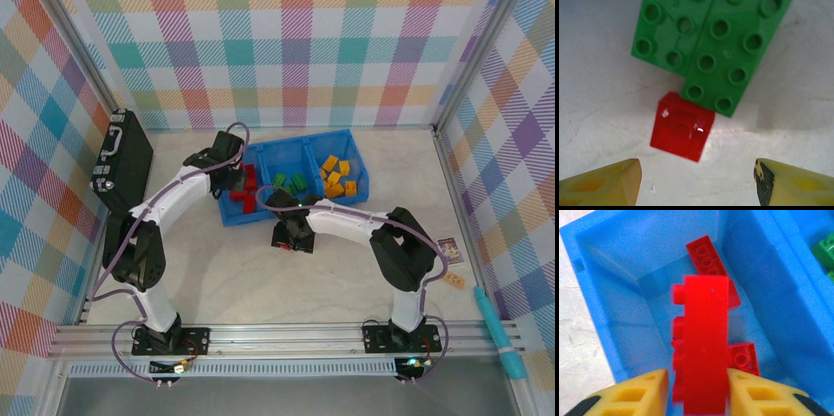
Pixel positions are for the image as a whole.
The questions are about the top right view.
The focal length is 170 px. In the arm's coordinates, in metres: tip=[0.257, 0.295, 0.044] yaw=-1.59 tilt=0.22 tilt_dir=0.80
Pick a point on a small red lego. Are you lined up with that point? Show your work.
Small red lego: at (683, 126)
Spot straight below the gripper: (699, 158)
Gap right in the image ≈ -0.009 m
Gap up in the image ≈ 0.021 m
Image right, in the arm's axes = (cos(yaw), sin(yaw)) = (cos(-1.59), sin(-1.59)) = (-0.019, -1.000)
Image up, in the arm's axes = (-sin(yaw), cos(yaw)) = (1.000, -0.019)
Move = gap right · image right + gap up · image up = -0.009 · (-0.019, -1.000) + 0.021 · (1.000, -0.019) = (0.021, 0.009) m
Goal = tip + move = (0.257, 0.295) + (0.021, 0.009) = (0.278, 0.304) m
Distance to move = √(0.021² + 0.009²) = 0.023 m
Lined up (within 0.02 m)? 0.023 ≥ 0.02, so no
